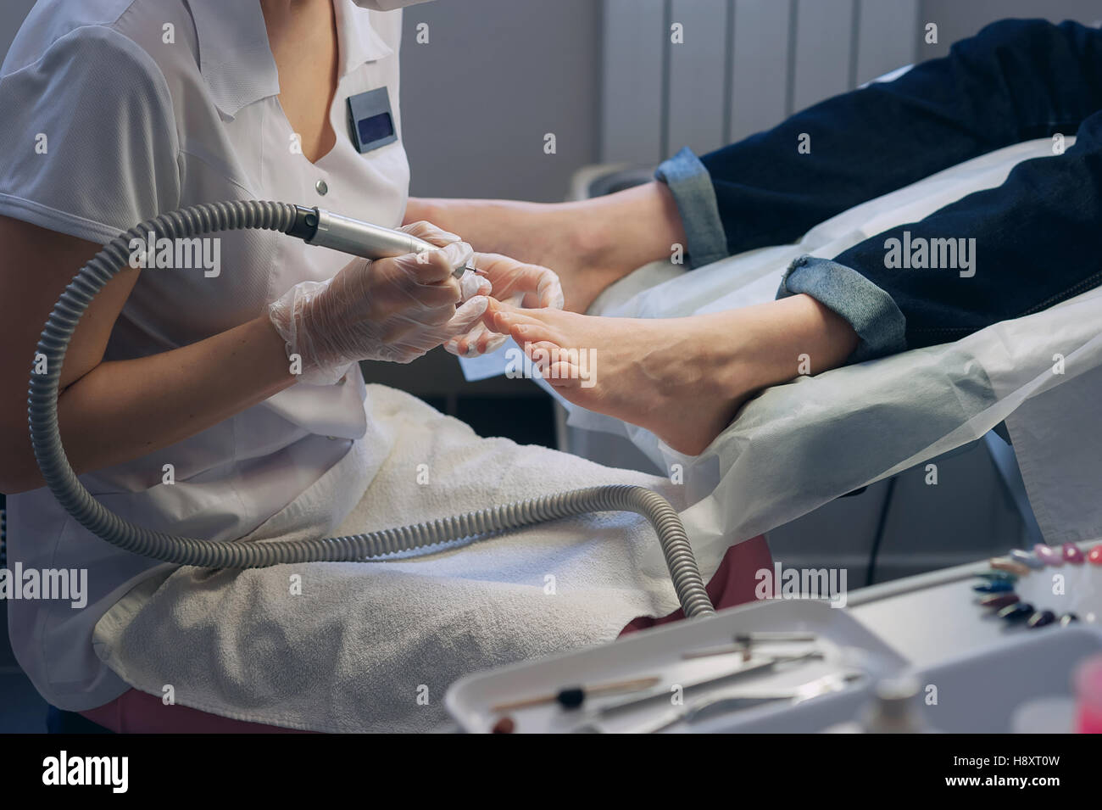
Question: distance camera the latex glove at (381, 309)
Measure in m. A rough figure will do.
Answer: 1.11 meters

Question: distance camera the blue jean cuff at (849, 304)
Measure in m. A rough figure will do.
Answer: 1.33 meters

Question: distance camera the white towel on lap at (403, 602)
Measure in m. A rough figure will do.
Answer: 1.16 meters

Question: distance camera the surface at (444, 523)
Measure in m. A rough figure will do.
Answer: 1.27 meters

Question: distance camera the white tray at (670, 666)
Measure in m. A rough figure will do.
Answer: 0.88 meters

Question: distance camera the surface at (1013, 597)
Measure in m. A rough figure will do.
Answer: 0.92 meters

